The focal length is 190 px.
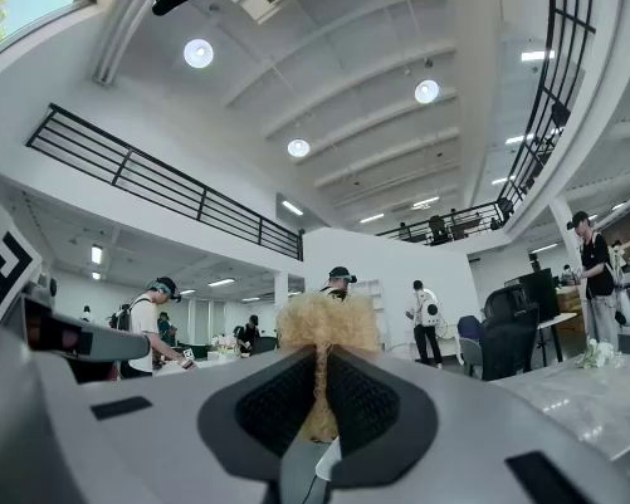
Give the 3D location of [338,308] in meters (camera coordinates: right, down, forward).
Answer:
(0.014, 0.033, 0.106)

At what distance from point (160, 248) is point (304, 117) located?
4688 millimetres

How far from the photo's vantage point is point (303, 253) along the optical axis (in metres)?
5.166

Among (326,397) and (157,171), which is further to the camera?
(157,171)

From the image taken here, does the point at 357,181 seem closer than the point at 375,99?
No

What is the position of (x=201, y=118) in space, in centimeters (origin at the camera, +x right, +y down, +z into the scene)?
(-259.7, -301.5, 341.2)

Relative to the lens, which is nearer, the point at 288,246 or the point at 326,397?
the point at 326,397

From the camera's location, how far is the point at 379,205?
7.474m

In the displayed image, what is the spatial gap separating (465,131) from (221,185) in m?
6.883

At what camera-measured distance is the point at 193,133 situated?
3257 mm

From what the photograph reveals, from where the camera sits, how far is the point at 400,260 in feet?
12.713

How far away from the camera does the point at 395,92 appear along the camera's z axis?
147.84 inches

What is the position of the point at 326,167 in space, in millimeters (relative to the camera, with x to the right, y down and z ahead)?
(367, -2837, 6021)

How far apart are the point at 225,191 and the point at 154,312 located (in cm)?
316.0

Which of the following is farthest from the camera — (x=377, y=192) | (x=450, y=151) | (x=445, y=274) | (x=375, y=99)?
(x=377, y=192)

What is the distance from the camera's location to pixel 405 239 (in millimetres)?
5406

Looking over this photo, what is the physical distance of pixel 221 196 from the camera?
357.1 centimetres

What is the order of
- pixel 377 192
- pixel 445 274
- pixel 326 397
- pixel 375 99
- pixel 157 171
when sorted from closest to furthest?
pixel 326 397
pixel 157 171
pixel 445 274
pixel 375 99
pixel 377 192

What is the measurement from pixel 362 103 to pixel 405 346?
583.7 centimetres

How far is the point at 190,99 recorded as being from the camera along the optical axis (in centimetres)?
314.4

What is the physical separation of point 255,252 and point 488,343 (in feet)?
12.664

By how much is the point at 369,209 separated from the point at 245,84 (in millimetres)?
6174

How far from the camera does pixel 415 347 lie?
313.4 centimetres
